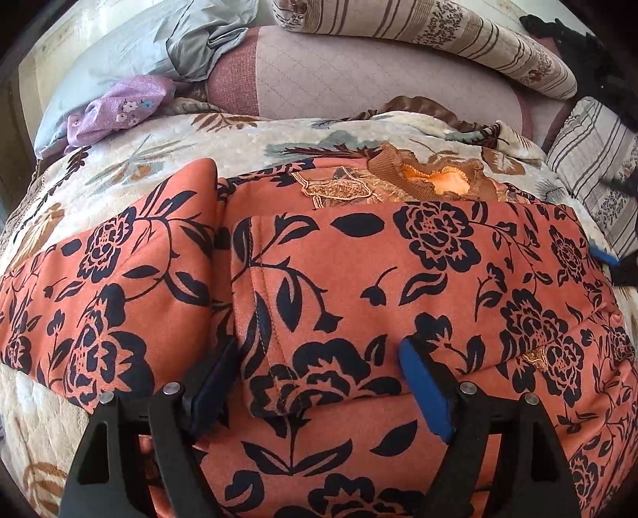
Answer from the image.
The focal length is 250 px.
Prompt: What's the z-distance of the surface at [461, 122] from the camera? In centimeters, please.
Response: 33.2 cm.

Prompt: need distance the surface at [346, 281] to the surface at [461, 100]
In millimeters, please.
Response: 488 mm.

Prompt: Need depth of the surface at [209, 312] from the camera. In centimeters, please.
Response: 11.2 cm.

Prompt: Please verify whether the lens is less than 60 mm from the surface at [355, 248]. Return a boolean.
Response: False

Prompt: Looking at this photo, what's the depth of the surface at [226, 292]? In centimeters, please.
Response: 13.0 cm.

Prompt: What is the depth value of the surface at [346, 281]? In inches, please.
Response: 5.0 in.

